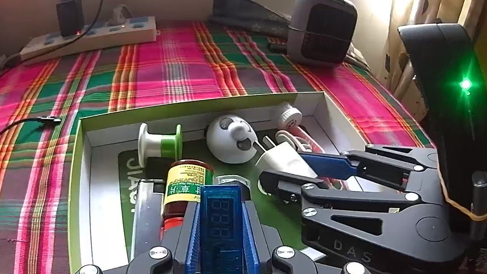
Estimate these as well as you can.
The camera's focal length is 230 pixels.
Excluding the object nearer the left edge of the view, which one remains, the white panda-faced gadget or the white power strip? the white panda-faced gadget
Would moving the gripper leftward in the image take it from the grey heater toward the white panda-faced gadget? yes
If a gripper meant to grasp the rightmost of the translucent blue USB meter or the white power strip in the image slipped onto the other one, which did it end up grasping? the white power strip
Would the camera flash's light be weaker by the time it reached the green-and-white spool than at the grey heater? no
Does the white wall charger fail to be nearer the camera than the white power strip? no
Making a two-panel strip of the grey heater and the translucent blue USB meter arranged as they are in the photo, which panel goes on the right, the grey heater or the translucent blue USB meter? the grey heater
